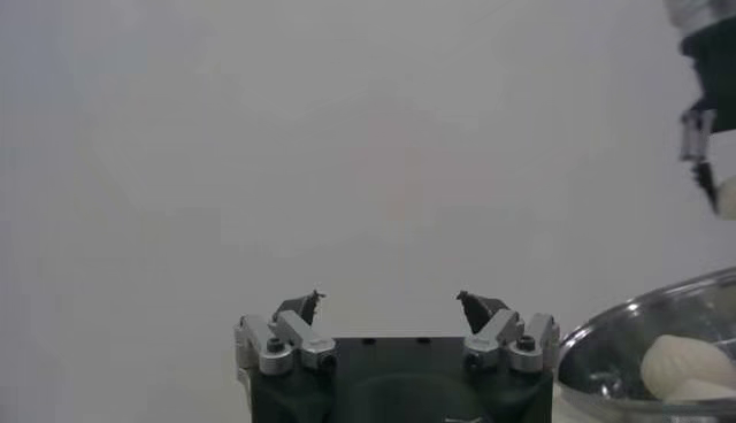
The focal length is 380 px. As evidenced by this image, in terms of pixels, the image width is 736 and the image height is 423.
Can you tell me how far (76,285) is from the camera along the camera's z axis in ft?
1.962

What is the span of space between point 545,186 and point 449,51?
11.97 inches

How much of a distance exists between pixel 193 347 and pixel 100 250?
8.56 inches

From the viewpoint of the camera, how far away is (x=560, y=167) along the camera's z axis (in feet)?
2.300

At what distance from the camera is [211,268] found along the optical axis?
623 mm

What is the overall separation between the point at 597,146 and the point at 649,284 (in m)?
0.269

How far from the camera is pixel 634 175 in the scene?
715mm

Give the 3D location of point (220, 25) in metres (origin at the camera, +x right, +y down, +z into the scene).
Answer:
(-0.252, -0.315, 0.632)

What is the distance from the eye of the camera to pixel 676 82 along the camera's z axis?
0.748 m

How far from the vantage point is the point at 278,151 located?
0.641 meters

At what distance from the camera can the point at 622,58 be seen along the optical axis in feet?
2.380

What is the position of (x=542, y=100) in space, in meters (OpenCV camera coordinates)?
(0.319, -0.208, 0.697)

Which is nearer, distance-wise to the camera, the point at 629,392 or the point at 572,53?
the point at 629,392

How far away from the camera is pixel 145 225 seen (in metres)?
0.613

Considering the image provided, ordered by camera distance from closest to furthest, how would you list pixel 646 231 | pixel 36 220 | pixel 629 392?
pixel 629 392 → pixel 36 220 → pixel 646 231

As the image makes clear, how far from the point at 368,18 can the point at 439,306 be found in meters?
0.520

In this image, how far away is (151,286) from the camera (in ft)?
2.007

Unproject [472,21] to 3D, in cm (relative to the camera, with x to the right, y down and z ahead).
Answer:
(18.7, -35.1, 68.9)

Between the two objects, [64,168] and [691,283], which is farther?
[64,168]

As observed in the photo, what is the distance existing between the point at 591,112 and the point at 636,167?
13.7 cm

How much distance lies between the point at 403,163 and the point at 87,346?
59.2 cm

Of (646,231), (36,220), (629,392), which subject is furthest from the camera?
(646,231)

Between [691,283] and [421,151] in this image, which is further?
[421,151]
